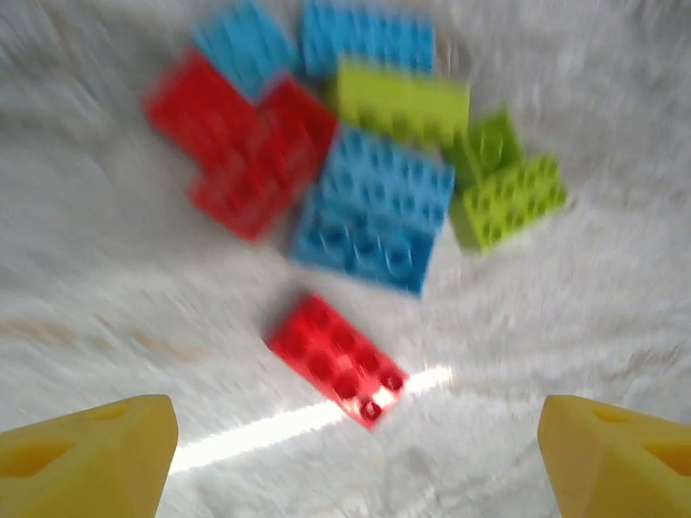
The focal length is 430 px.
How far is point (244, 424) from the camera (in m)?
0.195
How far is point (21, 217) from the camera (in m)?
0.163
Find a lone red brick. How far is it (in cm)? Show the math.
Position in the image: (337, 359)
Opposite edges: (316, 387), (361, 333)
Size in the image = √((361 − 316)² + (387 − 333)²) = 70 px
Physical size ≈ 3.1 cm
Depth = focal length × physical size ÷ size in the image = 430 × 3.1 ÷ 70 = 19.0 cm
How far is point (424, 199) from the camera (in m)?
0.203
